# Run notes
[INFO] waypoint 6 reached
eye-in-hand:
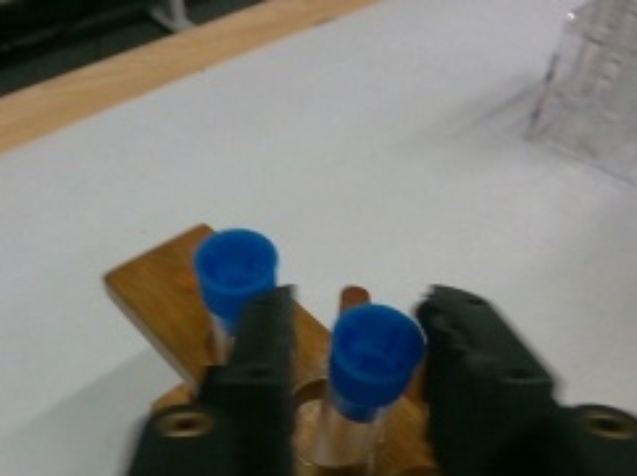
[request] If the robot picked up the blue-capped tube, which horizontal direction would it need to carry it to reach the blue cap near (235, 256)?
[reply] Left.
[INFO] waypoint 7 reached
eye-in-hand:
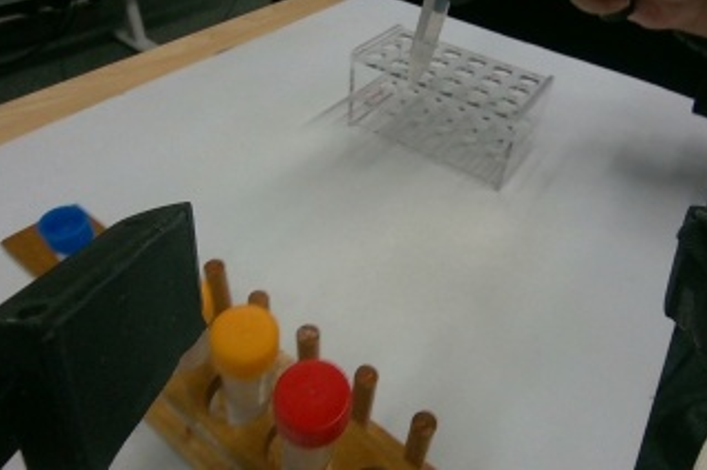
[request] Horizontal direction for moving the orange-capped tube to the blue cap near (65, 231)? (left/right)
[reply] Left.
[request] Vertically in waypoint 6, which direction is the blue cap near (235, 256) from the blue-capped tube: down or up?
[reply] Up.
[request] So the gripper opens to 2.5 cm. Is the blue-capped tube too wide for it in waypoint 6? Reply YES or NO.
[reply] NO.
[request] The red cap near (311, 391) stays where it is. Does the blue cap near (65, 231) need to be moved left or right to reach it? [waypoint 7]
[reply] Right.
